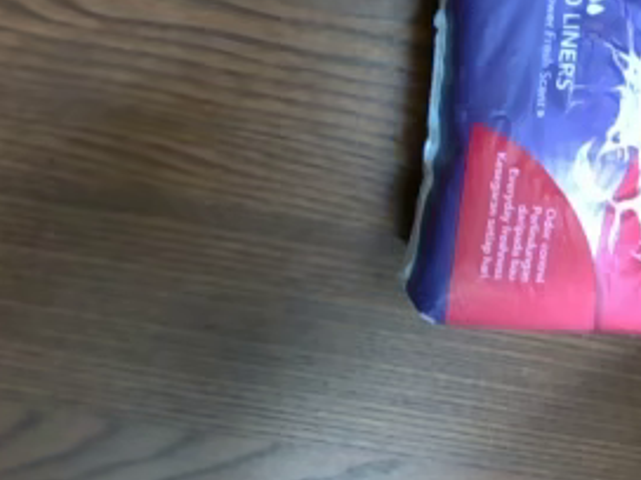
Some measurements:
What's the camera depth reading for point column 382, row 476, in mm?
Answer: The camera is 305 mm from point column 382, row 476.
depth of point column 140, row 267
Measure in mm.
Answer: Roughly 286 mm from the viewpoint.
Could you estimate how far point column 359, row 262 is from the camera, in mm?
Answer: The depth is 285 mm.
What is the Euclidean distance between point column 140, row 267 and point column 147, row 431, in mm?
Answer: Best guess: 67 mm.
